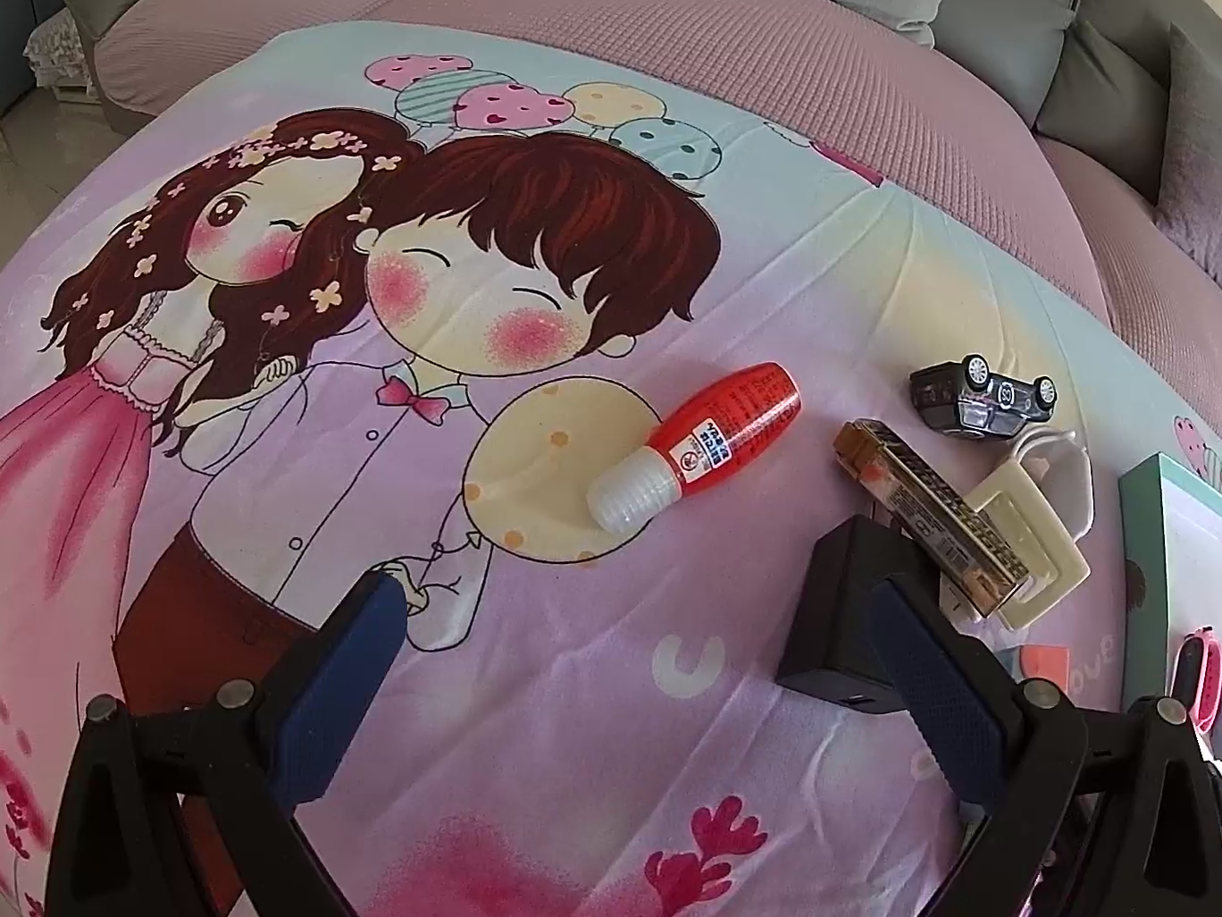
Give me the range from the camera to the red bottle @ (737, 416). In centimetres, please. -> Its depth is about 16.6 centimetres.
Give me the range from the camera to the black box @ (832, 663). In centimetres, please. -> Its depth is about 12.7 centimetres.
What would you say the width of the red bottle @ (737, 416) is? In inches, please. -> That'd be about 1.0 inches.
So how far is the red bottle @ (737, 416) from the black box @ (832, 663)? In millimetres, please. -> Best guess: 78 millimetres.
